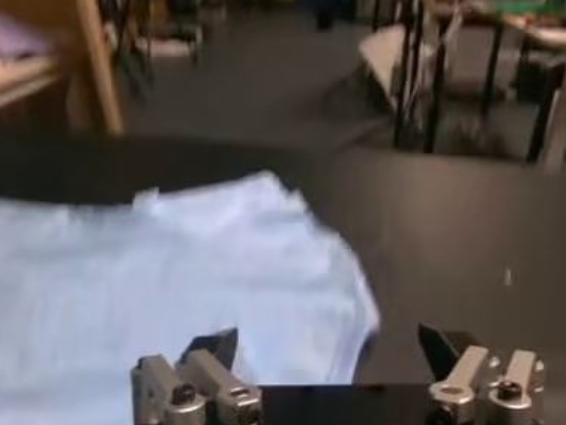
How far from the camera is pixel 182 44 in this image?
4.808 metres

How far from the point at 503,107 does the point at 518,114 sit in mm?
168

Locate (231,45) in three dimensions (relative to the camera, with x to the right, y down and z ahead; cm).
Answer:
(-50.6, -166.7, 501.7)

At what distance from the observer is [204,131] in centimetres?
303.6

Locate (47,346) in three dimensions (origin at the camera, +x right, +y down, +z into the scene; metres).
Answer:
(-0.169, 0.096, 0.359)

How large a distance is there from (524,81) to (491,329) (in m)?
3.775

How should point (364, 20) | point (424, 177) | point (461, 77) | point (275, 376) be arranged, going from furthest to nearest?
point (364, 20) > point (461, 77) > point (424, 177) > point (275, 376)

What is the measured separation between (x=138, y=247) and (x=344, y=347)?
0.221 metres

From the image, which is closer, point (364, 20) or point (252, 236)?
point (252, 236)

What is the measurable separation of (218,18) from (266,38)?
91.8 centimetres

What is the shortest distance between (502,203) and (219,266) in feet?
1.018

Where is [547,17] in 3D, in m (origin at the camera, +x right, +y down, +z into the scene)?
(0.829, -0.612, 1.514)

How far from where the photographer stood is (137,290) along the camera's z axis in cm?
41.1

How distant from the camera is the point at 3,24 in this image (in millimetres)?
1115

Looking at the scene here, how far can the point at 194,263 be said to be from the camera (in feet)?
1.452

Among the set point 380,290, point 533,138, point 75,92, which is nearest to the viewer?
point 380,290

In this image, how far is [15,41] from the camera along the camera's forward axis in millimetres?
1099

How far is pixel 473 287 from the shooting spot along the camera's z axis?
0.408 meters

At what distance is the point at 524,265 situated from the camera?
432 millimetres

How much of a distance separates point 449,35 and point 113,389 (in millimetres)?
2033

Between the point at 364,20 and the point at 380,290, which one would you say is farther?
the point at 364,20

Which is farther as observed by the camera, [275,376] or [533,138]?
[533,138]

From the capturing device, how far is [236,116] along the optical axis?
10.620 feet
